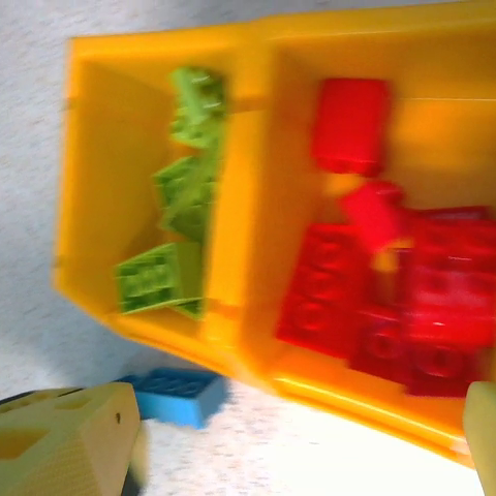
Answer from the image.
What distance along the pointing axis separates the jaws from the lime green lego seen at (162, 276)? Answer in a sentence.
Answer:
The lime green lego seen at (162, 276) is 12.9 cm ahead.
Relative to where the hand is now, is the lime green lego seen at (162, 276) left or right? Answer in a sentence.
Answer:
For the lime green lego seen at (162, 276), it's left.
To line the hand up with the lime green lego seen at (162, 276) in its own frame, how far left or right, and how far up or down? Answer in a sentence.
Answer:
The in-plane displacement from the gripper axis to the lime green lego seen at (162, 276) amounts to 7.6 cm to the left and 4.0 cm down.
